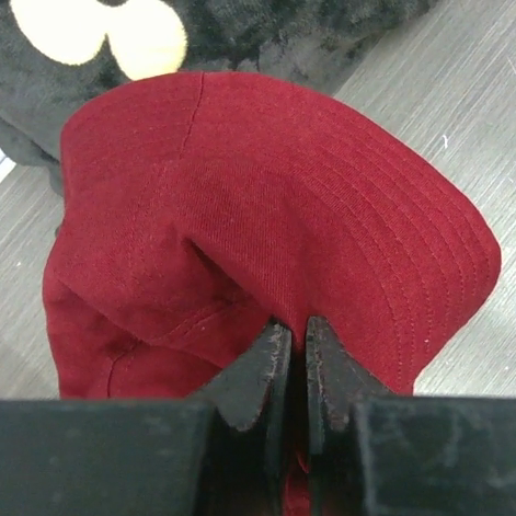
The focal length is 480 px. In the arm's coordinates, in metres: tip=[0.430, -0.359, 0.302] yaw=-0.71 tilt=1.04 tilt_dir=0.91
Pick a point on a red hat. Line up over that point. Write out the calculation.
Red hat: at (259, 210)
Where the gripper would land: (327, 337)
Error right in the picture ≈ -0.010 m
Error up in the picture ≈ 0.033 m
Picture right, in the arm's axes = (cos(yaw), sin(yaw)) = (cos(-0.71), sin(-0.71)) = (0.758, -0.652)
Picture up, in the arm's axes = (-sin(yaw), cos(yaw)) = (0.652, 0.758)
Move = error right · picture right + error up · picture up = -0.010 · (0.758, -0.652) + 0.033 · (0.652, 0.758) = (0.014, 0.032) m
Target = tip + move = (0.430, -0.359) + (0.014, 0.032) = (0.444, -0.327) m
Distance to move = √(0.014² + 0.032²) = 0.035 m
Lined up before the move (within 0.02 m)? 0.035 ≥ 0.02, so no
